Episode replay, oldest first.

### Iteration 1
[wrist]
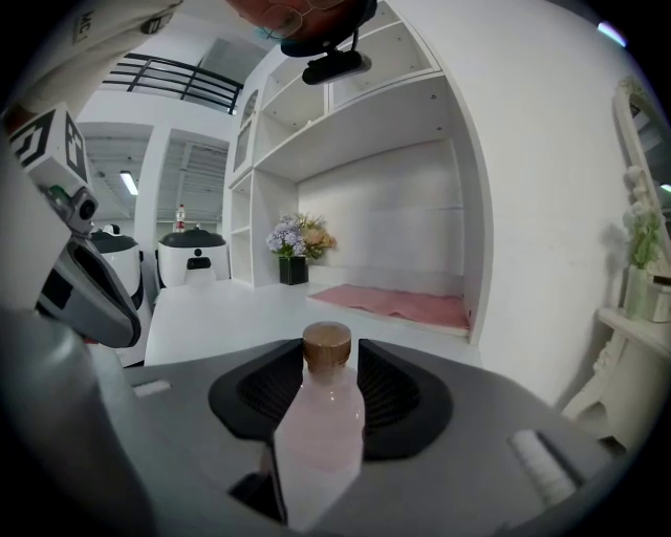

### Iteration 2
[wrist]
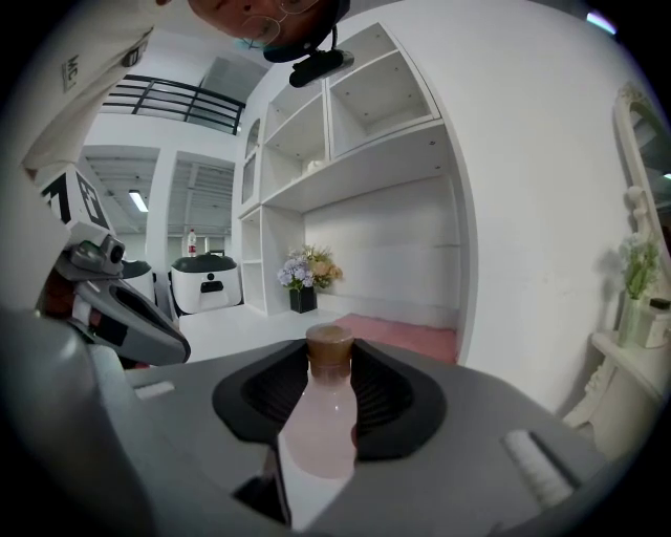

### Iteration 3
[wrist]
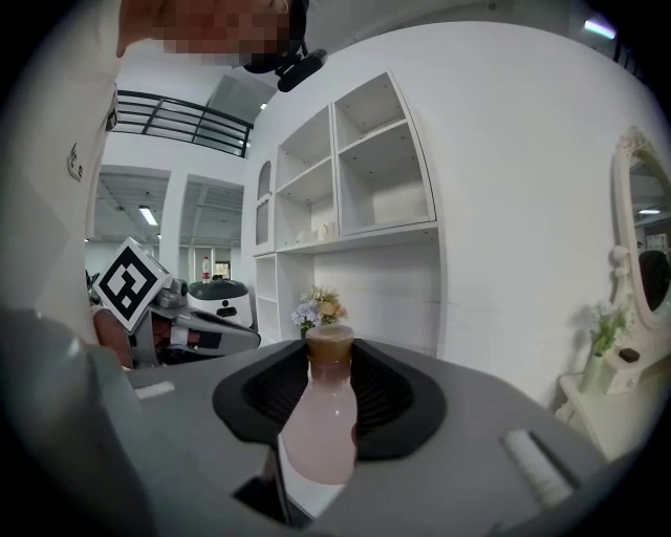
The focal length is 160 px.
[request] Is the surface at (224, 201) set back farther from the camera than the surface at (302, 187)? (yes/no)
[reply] yes
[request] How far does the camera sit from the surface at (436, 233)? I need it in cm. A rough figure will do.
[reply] The camera is 38cm from the surface at (436, 233).
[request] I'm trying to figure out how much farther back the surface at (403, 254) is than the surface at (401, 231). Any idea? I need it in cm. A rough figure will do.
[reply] It's 22cm deeper.
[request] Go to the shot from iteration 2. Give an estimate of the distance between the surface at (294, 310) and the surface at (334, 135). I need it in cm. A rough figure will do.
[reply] Just about 70cm.
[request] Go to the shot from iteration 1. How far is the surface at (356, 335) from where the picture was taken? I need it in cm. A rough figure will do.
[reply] About 26cm from the camera.
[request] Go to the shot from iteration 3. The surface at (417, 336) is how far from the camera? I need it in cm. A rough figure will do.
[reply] I'd estimate 54cm.
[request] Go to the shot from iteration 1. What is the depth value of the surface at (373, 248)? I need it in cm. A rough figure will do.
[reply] It's about 53cm away.
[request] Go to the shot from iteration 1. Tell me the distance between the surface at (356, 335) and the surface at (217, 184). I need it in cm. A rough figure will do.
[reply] I get 393cm.
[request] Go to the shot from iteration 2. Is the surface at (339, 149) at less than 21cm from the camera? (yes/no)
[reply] no
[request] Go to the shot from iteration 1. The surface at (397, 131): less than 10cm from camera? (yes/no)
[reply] no
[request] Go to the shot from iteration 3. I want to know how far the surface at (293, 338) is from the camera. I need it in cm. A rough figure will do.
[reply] The surface at (293, 338) sits about 78cm away.
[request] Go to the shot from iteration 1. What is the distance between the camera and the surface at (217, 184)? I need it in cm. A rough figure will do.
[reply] That's 267cm.
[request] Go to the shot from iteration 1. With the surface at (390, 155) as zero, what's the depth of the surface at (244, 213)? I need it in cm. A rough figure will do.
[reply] by 30cm
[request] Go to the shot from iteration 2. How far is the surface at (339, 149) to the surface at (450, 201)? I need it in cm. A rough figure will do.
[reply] roughly 36cm
